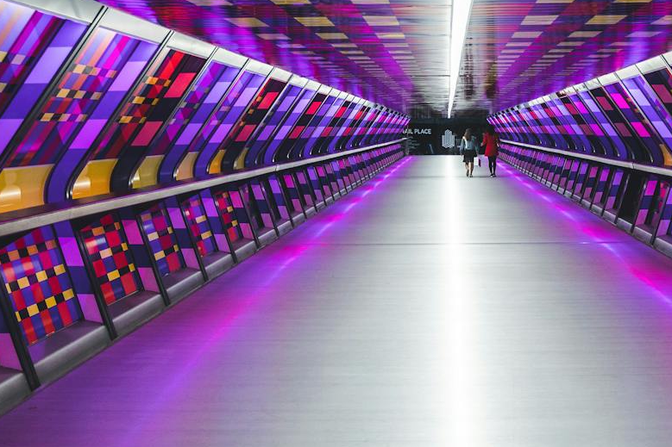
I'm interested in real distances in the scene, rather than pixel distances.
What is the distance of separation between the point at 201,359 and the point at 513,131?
28668 millimetres

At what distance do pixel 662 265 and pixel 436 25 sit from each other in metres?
4.30

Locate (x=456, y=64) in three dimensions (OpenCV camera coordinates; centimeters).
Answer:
(191, -244, 1071)

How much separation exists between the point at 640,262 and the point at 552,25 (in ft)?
12.4

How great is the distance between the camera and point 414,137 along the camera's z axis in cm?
5290

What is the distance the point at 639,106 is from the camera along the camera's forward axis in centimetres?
1005

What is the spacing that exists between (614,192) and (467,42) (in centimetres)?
681

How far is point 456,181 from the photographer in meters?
24.7

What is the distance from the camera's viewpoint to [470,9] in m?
5.95

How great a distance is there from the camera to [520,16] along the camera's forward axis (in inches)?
243

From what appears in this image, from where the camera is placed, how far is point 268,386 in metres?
5.01

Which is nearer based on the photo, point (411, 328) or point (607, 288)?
point (411, 328)

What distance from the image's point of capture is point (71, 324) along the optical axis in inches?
248

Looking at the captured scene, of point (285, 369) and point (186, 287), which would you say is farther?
point (186, 287)

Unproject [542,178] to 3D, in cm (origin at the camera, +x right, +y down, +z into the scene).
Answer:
(776, -166, 2560)

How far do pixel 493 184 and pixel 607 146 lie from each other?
331 inches

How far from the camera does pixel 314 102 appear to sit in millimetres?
14089

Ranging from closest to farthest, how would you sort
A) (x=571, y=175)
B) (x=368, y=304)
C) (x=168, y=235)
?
(x=368, y=304)
(x=168, y=235)
(x=571, y=175)

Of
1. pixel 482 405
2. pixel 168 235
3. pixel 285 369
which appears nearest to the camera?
pixel 482 405

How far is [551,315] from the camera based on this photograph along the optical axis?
6401 millimetres

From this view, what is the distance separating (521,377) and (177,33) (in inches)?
171

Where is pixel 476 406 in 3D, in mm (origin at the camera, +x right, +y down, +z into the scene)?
(903, 1134, 4412)

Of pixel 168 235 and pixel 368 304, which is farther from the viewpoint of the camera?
pixel 168 235
